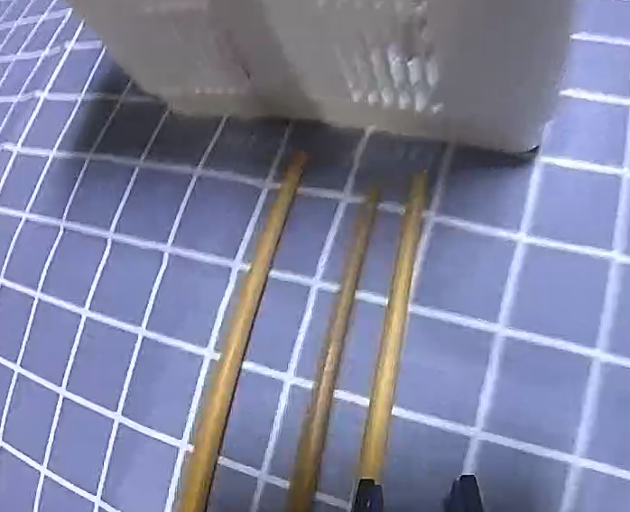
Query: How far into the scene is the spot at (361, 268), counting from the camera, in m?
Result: 0.155
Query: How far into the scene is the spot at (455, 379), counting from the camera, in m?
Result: 0.136
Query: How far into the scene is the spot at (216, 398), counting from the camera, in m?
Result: 0.153
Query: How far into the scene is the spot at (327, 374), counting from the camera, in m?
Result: 0.146
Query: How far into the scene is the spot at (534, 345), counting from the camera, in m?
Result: 0.133
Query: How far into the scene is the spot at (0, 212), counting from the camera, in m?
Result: 0.213
